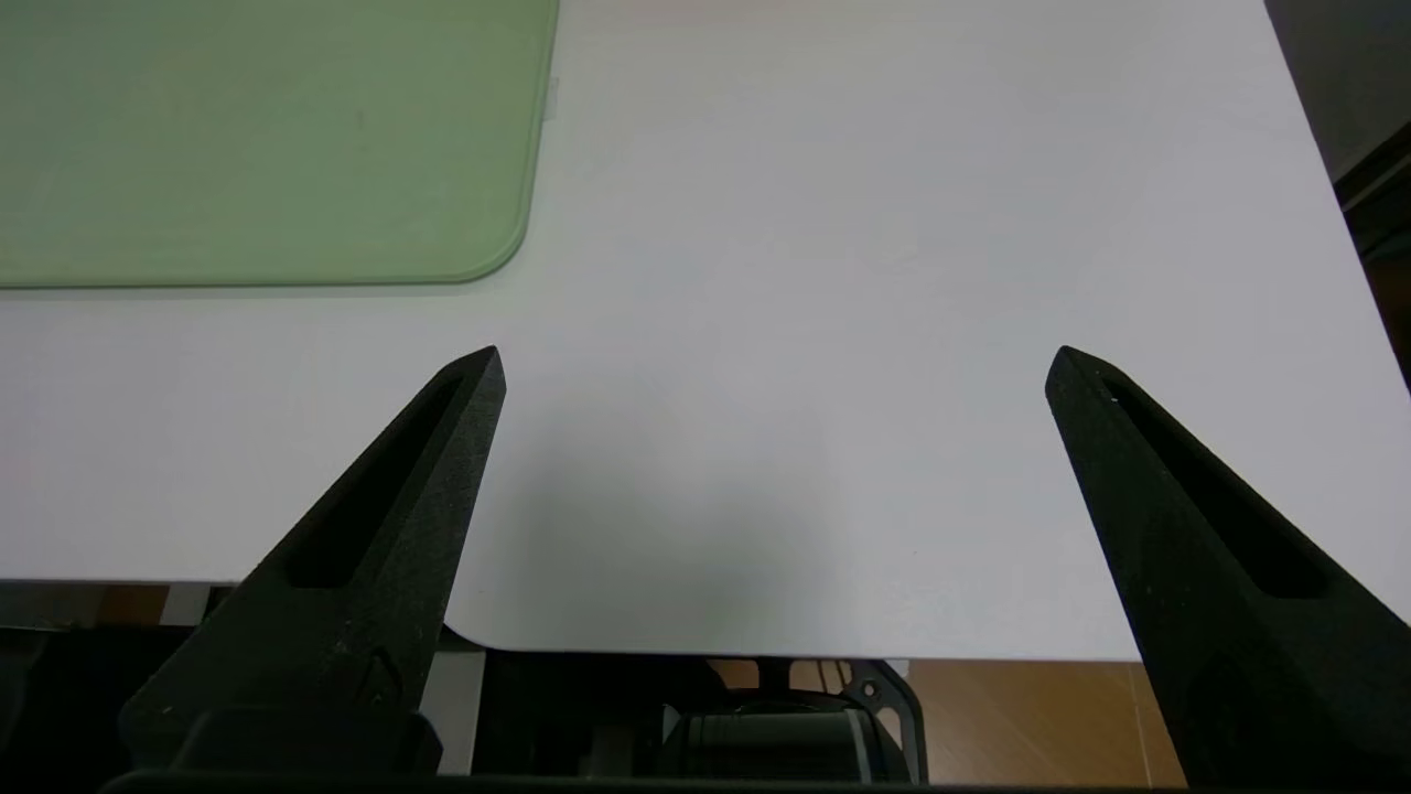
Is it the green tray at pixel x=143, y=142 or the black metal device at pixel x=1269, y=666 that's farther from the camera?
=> the green tray
